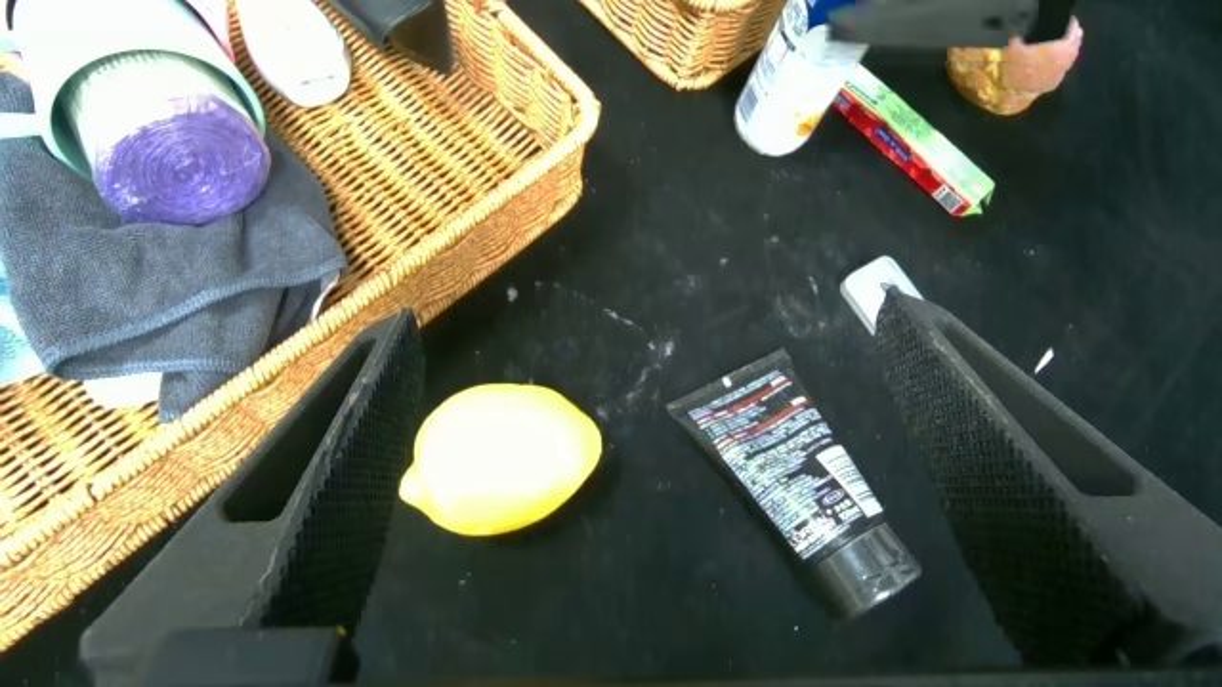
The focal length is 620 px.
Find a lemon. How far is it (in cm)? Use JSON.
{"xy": [506, 439], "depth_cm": 25.9}
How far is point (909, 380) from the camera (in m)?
0.111
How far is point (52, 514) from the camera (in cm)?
21.3
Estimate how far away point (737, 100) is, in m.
0.410
